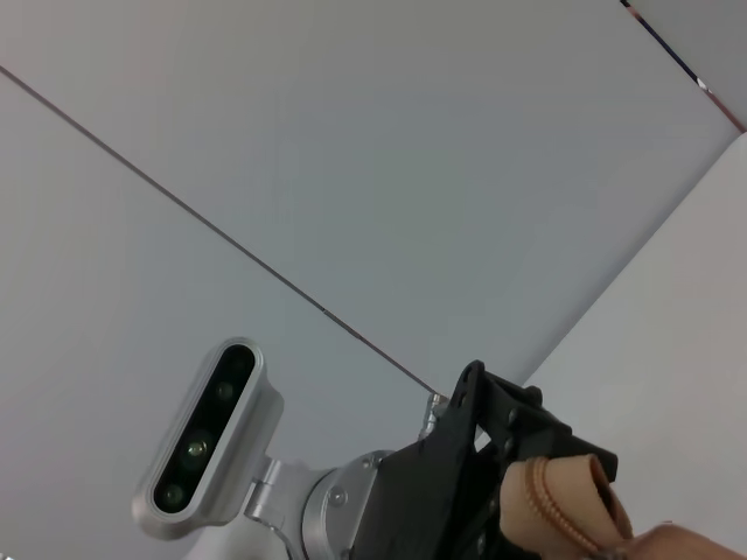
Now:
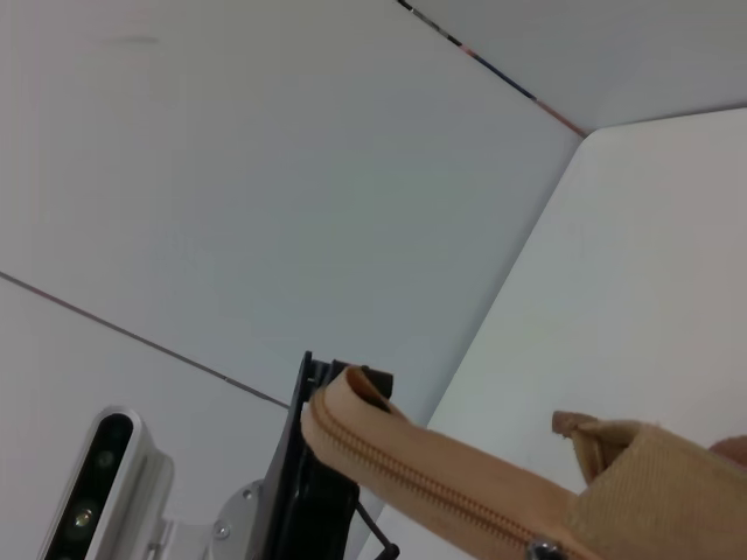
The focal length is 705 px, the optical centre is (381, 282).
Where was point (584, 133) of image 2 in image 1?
[743, 129]
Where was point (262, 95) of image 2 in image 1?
[409, 30]
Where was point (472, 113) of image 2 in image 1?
[626, 86]
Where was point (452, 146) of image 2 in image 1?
[596, 118]
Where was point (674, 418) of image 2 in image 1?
out of view
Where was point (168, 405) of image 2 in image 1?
[259, 328]
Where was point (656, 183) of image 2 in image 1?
out of view
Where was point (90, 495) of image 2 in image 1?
[206, 426]
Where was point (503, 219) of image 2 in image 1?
[634, 206]
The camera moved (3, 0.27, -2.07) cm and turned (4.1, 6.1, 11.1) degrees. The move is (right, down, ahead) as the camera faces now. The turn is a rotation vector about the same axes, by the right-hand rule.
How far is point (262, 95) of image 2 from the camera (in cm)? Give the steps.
Same point in image 1: (409, 30)
Lens distortion: small
Corrected for the turn = (409, 30) rotated by (-4.1, -6.1, -11.1) degrees = (291, 91)
Shift in x = 291 − 262 = 29 px
Pixels from centre = 291 − 381 = -90 px
Depth = (focal length × move right − pixels from centre × move ahead) ÷ shift = (705 × 3 − (-90) × (-2.07)) ÷ 29 = (2115 − 186.3) ÷ 29 = 1928.7 ÷ 29 = 66.5 cm
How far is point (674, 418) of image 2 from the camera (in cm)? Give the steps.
Same point in image 1: out of view, so can't triangulate
Depth ≈ 45.8 cm
